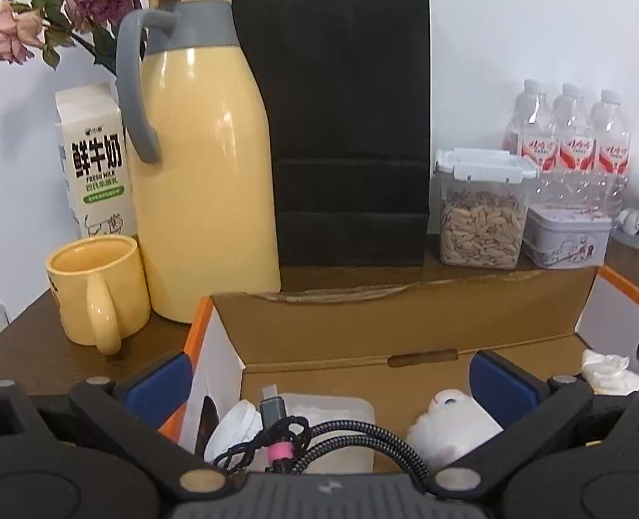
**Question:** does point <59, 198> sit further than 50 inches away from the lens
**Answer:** Nope.

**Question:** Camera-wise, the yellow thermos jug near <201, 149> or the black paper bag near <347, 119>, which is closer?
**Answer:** yellow thermos jug

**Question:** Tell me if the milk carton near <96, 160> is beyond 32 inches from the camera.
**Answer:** Nope.

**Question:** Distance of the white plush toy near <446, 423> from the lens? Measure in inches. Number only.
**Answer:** 8.4

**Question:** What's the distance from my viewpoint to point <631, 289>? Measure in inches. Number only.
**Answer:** 11.1

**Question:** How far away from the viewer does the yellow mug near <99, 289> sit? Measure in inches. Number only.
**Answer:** 12.9

